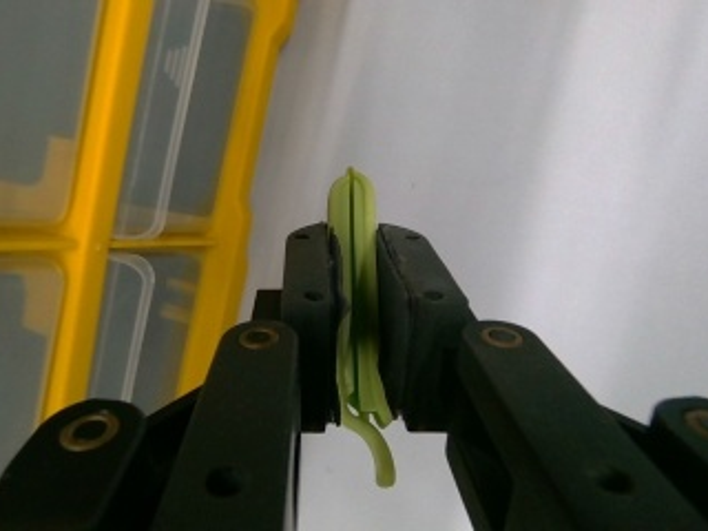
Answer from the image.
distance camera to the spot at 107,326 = 0.15 m.
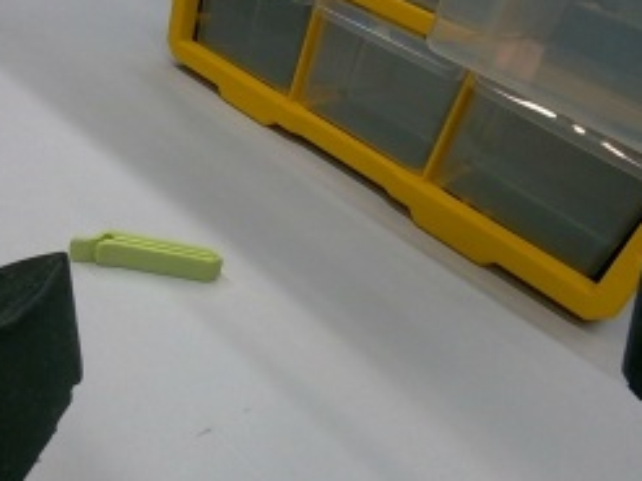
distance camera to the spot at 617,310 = 0.31 m.
